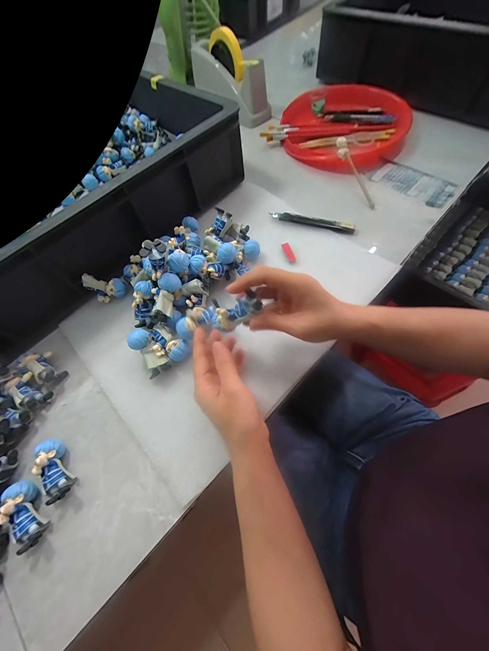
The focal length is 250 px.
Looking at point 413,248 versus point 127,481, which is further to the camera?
point 413,248

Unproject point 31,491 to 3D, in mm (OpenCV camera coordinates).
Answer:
(-227, 177, 264)

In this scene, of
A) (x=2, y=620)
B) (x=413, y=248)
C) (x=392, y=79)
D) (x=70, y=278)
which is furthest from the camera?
(x=392, y=79)

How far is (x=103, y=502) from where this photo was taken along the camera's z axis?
0.874ft

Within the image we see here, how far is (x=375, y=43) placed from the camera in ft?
1.969

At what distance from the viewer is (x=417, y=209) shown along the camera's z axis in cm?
41.5

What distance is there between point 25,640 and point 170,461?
183mm

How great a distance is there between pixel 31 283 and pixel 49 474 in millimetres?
240

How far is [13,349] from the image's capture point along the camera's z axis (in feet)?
1.093

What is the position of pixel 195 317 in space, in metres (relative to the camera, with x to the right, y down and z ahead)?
(-0.060, -0.009, 0.306)

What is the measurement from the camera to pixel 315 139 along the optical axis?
0.531 meters

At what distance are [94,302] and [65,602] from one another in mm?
338

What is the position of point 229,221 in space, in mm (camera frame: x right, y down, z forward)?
(-23, -161, 384)

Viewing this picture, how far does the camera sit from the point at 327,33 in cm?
63.4

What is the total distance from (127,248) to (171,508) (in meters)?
0.356

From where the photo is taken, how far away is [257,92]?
540 mm

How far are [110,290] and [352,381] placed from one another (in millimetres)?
431

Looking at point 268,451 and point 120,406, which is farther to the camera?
point 120,406

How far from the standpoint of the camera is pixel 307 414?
1.625ft

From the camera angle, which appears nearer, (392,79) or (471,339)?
(471,339)

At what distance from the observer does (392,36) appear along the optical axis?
0.534 meters

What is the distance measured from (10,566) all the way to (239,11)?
1.370 metres

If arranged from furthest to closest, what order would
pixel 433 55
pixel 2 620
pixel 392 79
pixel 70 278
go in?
1. pixel 392 79
2. pixel 433 55
3. pixel 70 278
4. pixel 2 620
